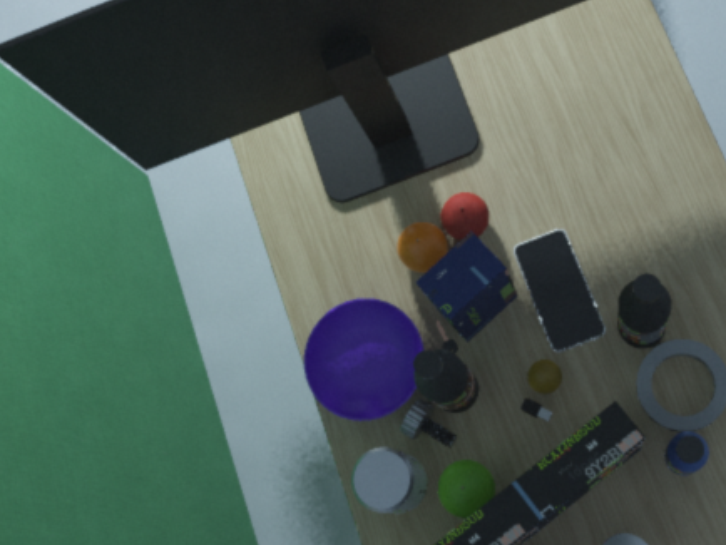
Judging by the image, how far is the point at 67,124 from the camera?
1.990 meters

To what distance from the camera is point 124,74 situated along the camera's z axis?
46.89 inches

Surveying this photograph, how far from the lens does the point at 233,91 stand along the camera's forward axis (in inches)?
51.17

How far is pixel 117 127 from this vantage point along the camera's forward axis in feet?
4.261

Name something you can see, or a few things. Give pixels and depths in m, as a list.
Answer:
- bottle (643, 311): 1.235 m
- box (527, 504): 1.198 m
- bolt (425, 423): 1.407 m

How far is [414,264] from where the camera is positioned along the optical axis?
1.437 meters

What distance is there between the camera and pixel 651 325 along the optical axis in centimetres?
125.9

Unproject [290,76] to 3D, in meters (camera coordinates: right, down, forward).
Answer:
(-0.083, -0.227, 1.307)

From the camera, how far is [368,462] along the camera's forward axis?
133.1cm

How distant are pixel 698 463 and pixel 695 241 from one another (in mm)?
301

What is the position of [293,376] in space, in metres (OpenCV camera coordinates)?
(-0.132, 0.200, 2.196)

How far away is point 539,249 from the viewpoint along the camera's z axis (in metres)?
1.446
